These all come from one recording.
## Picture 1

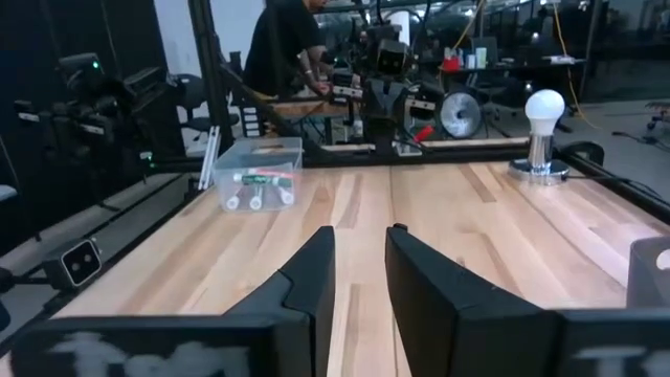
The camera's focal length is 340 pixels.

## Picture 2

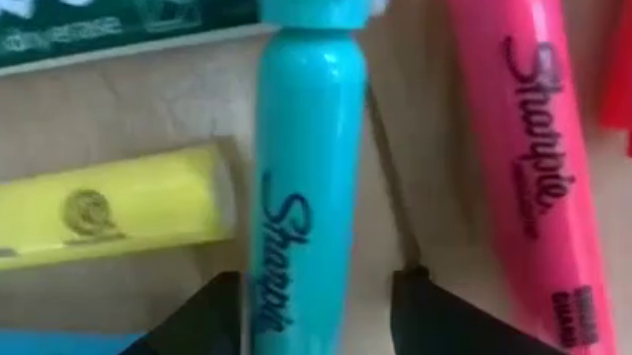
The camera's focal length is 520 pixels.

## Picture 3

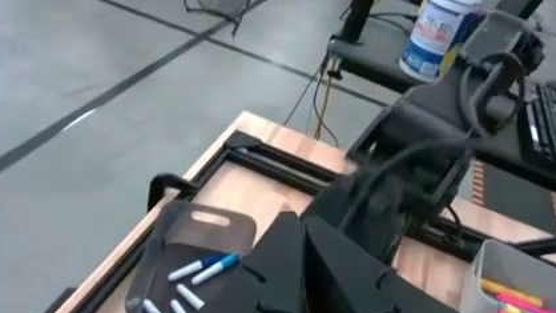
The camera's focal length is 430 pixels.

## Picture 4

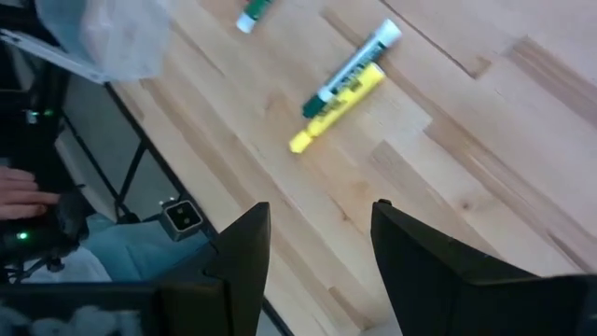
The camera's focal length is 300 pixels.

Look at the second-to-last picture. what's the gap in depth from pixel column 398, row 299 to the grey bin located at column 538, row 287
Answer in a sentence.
The grey bin located at column 538, row 287 is farther from the camera than pixel column 398, row 299 by 643 mm.
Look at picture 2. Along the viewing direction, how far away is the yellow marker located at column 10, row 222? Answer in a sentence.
The range from the camera to the yellow marker located at column 10, row 222 is 90 mm.
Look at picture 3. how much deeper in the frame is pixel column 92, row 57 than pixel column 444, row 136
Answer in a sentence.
The range offset of pixel column 92, row 57 beyond pixel column 444, row 136 is 2301 mm.
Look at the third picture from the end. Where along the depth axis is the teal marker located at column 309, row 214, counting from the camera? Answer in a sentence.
From where the picture was taken, the teal marker located at column 309, row 214 is about 81 mm away.
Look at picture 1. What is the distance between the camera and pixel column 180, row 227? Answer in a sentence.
Looking through the camera, pixel column 180, row 227 is about 544 mm away.
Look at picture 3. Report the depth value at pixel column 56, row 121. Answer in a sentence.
The depth of pixel column 56, row 121 is 2104 mm.
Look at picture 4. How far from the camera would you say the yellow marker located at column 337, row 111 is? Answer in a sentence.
The yellow marker located at column 337, row 111 lies at roughly 301 mm from the camera.
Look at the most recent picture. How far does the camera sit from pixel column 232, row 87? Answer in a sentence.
From where the picture was taken, pixel column 232, row 87 is about 387 mm away.
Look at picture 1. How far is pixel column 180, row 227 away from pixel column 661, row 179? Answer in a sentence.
The direct distance between pixel column 180, row 227 and pixel column 661, row 179 works out to 3349 mm.
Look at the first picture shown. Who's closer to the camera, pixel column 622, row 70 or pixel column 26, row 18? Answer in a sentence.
Of the two, pixel column 622, row 70 and pixel column 26, row 18, the one nearest the camera is pixel column 26, row 18.
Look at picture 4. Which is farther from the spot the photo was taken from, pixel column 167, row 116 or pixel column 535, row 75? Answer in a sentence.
Ranking pixel column 167, row 116 and pixel column 535, row 75 by depth, the farther comes out as pixel column 167, row 116.
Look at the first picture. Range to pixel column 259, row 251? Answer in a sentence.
The camera is separated from pixel column 259, row 251 by 460 mm.
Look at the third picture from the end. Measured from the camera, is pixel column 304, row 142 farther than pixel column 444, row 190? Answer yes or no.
No
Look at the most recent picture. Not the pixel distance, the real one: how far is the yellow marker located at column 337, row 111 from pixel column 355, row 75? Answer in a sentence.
Between the yellow marker located at column 337, row 111 and pixel column 355, row 75, the distance is 38 mm.
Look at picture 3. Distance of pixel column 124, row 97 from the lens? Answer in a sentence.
The estimated depth of pixel column 124, row 97 from the camera is 2388 mm.
